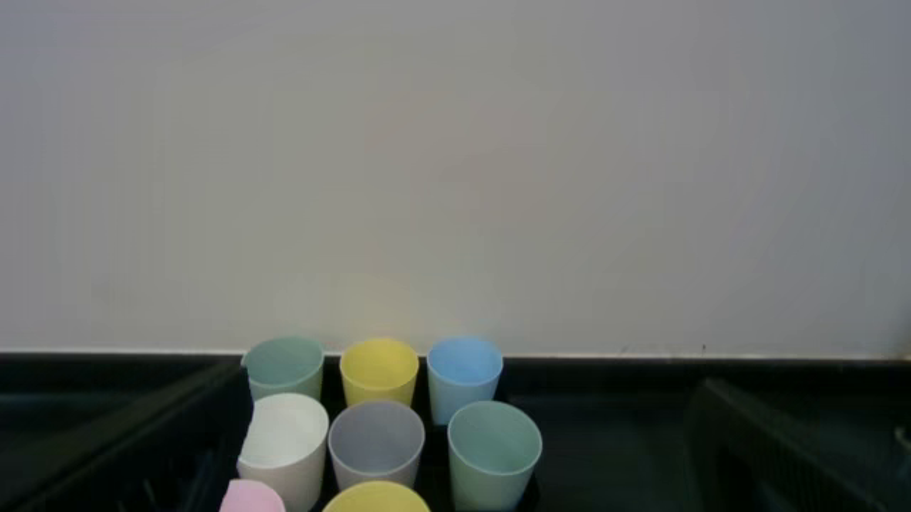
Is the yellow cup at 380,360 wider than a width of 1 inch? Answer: yes
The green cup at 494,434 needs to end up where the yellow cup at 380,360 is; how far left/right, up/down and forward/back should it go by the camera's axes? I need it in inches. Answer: left 4.2 inches, up 2.0 inches, forward 2.4 inches
